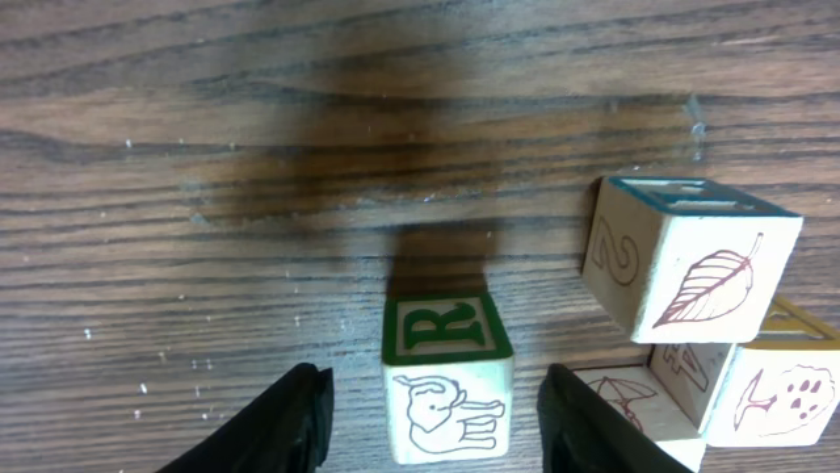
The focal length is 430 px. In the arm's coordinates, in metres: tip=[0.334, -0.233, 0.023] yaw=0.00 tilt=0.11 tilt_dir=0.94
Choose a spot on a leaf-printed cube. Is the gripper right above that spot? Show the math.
Leaf-printed cube: pixel (628, 386)
Spot straight below the gripper: (416, 388)
Error right in the picture ≈ 0.063 m
Error up in the picture ≈ -0.019 m
Picture right, in the arm's axes = (cos(yaw), sin(yaw)) = (cos(0.00), sin(0.00)) = (1.000, 0.000)
Picture up, in the arm's axes = (-sin(yaw), cos(yaw)) = (0.000, 1.000)
Move = error right · picture right + error up · picture up = 0.063 · (1.000, 0.000) + (-0.019) · (0.000, 1.000) = (0.063, -0.019) m
New position = tip + move = (0.334, -0.233) + (0.063, -0.019) = (0.397, -0.252) m
Distance to move = √(0.063² + (-0.019)²) = 0.066 m
Lined up (within 0.02 m)? 0.066 ≥ 0.02, so no
